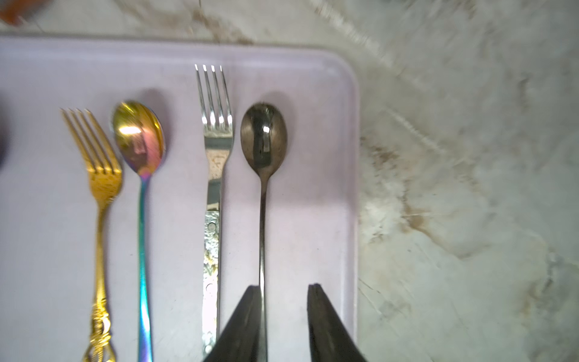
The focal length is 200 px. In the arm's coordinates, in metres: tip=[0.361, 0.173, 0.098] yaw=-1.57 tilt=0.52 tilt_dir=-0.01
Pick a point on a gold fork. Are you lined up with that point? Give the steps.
Gold fork: at (103, 167)
Spot straight below the gripper: (286, 248)
Offset right in the picture ≈ -0.151 m
Offset up in the picture ≈ 0.063 m
Picture right, in the arm's axes = (cos(yaw), sin(yaw)) = (cos(-1.57), sin(-1.57)) = (0.001, -1.000)
Picture up, in the arm's axes = (-sin(yaw), cos(yaw)) = (1.000, 0.001)
Move = offset right * picture right + offset up * picture up = -0.151 * (0.001, -1.000) + 0.063 * (1.000, 0.001) = (0.063, 0.151) m
New position = tip + move = (0.361, 0.173) + (0.063, 0.151) = (0.424, 0.324) m
Distance to move = sqrt(0.063^2 + 0.151^2) = 0.164 m
Lined up (within 0.02 m)? 0.164 >= 0.02, so no
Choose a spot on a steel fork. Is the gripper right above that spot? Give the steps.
Steel fork: at (218, 128)
Spot straight below the gripper: (286, 248)
Offset right in the picture ≈ -0.059 m
Offset up in the picture ≈ 0.095 m
Picture right, in the arm's axes = (cos(yaw), sin(yaw)) = (cos(-1.57), sin(-1.57)) = (0.001, -1.000)
Picture up, in the arm's axes = (-sin(yaw), cos(yaw)) = (1.000, 0.001)
Move = offset right * picture right + offset up * picture up = -0.059 * (0.001, -1.000) + 0.095 * (1.000, 0.001) = (0.095, 0.059) m
New position = tip + move = (0.361, 0.173) + (0.095, 0.059) = (0.456, 0.232) m
Distance to move = sqrt(0.095^2 + 0.059^2) = 0.112 m
Lined up (within 0.02 m)? 0.112 >= 0.02, so no
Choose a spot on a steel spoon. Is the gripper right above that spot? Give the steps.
Steel spoon: at (264, 132)
Spot straight below the gripper: (286, 248)
Offset right in the picture ≈ -0.018 m
Offset up in the picture ≈ 0.088 m
Picture right, in the arm's axes = (cos(yaw), sin(yaw)) = (cos(-1.57), sin(-1.57)) = (0.001, -1.000)
Picture up, in the arm's axes = (-sin(yaw), cos(yaw)) = (1.000, 0.001)
Move = offset right * picture right + offset up * picture up = -0.018 * (0.001, -1.000) + 0.088 * (1.000, 0.001) = (0.088, 0.018) m
New position = tip + move = (0.361, 0.173) + (0.088, 0.018) = (0.449, 0.191) m
Distance to move = sqrt(0.088^2 + 0.018^2) = 0.090 m
Lined up (within 0.02 m)? 0.090 >= 0.02, so no
